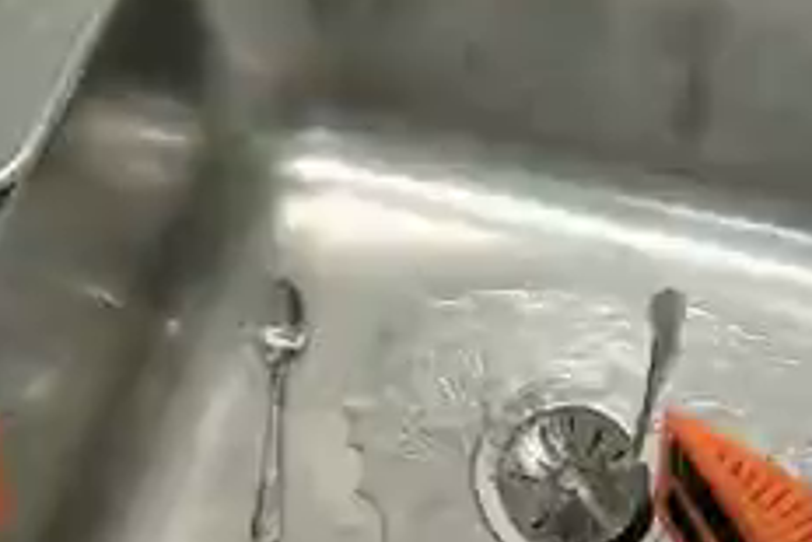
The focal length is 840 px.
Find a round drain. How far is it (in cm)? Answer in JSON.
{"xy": [565, 508], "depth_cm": 48.0}
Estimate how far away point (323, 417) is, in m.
0.508
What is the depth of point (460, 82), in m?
0.492
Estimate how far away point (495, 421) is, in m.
0.503
